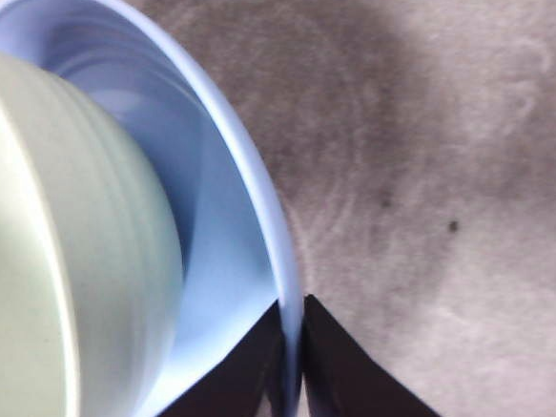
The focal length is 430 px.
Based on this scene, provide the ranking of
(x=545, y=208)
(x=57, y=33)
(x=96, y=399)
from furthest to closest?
(x=57, y=33) > (x=545, y=208) > (x=96, y=399)

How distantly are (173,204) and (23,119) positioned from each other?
0.216ft

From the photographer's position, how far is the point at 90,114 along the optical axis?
0.127 meters

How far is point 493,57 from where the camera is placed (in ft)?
0.431

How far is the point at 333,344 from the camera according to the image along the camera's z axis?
3.59 inches

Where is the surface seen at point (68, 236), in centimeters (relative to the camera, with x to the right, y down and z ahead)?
(-4.8, 0.6, 10.0)

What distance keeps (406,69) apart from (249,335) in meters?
0.103

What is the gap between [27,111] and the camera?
106mm

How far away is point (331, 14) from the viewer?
0.510 ft

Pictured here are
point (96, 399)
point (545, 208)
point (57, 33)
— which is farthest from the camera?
point (57, 33)

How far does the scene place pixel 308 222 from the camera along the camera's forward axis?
17.1cm

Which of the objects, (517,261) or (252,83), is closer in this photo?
(517,261)

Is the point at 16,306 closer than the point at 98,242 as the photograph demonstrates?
No

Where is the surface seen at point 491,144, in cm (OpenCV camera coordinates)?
(6.8, -2.0, 13.5)

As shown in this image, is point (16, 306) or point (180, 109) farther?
point (16, 306)

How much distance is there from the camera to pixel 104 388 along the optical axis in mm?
106

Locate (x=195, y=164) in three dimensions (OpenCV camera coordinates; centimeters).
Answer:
(-2.9, -1.5, 15.2)

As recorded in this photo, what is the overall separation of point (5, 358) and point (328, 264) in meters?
0.132

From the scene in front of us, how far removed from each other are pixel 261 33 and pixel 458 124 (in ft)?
0.274

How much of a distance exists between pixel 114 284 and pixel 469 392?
0.124m

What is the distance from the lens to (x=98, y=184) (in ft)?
0.377

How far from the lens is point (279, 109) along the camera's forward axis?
17.0cm

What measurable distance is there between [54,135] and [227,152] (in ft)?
0.156
